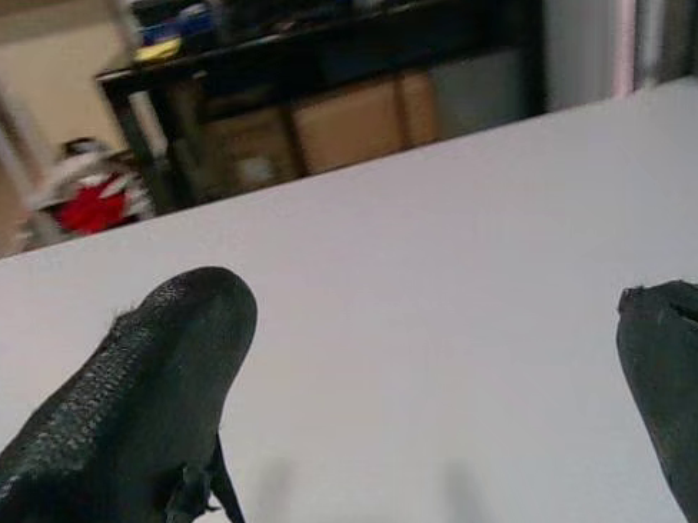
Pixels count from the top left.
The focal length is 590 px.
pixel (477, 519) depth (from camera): 24 cm
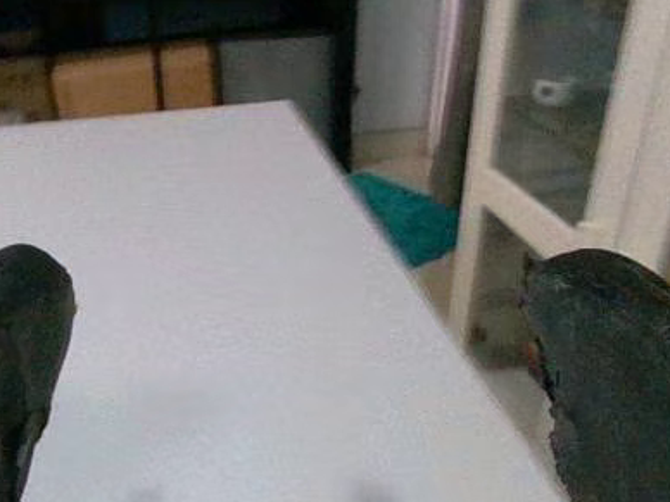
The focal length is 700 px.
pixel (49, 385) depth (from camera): 9 cm
